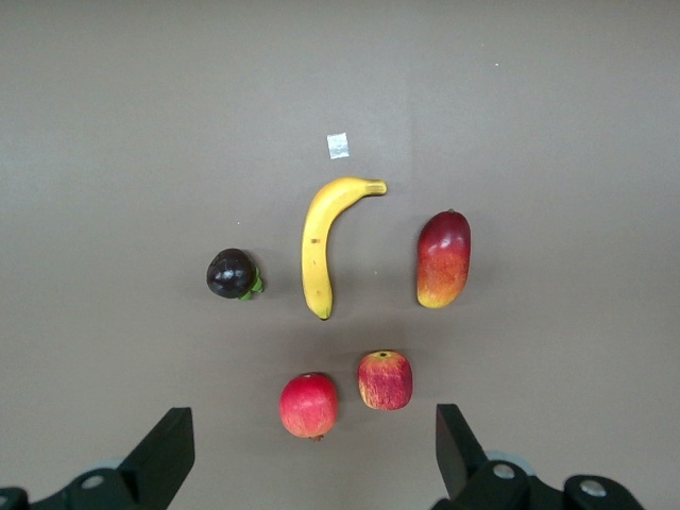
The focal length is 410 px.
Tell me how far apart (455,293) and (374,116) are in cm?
23.9

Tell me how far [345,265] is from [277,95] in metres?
0.23

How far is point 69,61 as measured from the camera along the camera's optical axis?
0.51 m

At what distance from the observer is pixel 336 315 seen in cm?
55.3

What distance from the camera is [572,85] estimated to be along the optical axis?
0.49 metres

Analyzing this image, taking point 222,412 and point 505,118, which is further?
point 222,412

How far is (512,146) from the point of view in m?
0.51

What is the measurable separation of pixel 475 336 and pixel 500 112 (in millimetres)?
288

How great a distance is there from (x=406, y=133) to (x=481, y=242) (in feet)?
0.55

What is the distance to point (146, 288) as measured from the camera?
558mm

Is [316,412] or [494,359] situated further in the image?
[494,359]

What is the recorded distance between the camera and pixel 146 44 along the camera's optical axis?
0.51 meters

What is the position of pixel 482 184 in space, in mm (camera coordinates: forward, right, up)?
(517, 175, 95)

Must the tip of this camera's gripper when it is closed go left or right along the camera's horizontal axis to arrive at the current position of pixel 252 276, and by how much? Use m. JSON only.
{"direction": "left", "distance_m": 0.104}

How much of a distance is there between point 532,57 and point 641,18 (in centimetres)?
12.7

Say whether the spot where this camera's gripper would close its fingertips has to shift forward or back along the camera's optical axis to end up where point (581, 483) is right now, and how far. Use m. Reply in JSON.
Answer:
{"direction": "back", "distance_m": 0.066}

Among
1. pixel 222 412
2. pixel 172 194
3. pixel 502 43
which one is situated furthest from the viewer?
pixel 222 412

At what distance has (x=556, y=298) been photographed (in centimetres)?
53.6

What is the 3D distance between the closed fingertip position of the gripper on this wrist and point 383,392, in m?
0.36

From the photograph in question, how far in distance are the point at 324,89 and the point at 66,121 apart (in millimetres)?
335

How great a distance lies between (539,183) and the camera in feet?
1.68

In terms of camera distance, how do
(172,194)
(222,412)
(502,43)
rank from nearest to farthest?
(502,43), (172,194), (222,412)

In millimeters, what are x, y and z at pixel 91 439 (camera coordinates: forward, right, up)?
(600, -370, -265)

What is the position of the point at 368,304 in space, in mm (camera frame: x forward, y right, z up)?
(549, 33, -60)

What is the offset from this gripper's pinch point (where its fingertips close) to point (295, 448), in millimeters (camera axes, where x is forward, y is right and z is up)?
(425, -58, -210)

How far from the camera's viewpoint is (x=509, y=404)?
0.56 m

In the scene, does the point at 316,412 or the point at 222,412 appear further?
the point at 222,412
